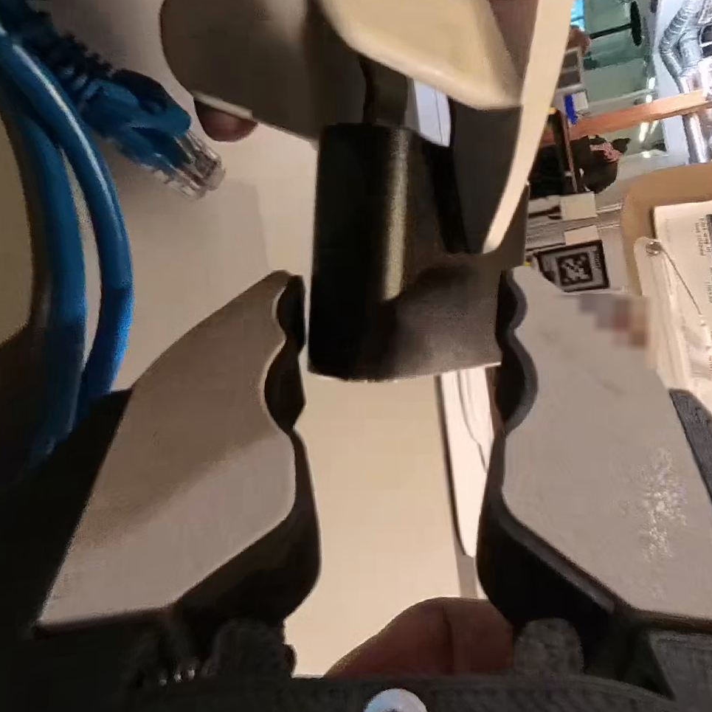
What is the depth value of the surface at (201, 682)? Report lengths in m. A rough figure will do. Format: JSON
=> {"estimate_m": 0.06}
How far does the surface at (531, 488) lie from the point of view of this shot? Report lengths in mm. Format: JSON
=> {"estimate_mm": 75}
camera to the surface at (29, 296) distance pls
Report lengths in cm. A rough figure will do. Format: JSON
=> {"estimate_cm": 12}
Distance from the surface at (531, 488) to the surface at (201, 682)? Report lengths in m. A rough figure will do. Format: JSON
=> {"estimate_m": 0.04}
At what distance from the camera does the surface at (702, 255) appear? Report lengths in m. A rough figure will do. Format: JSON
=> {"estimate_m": 0.45}
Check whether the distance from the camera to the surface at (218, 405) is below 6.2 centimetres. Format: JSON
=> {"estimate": false}
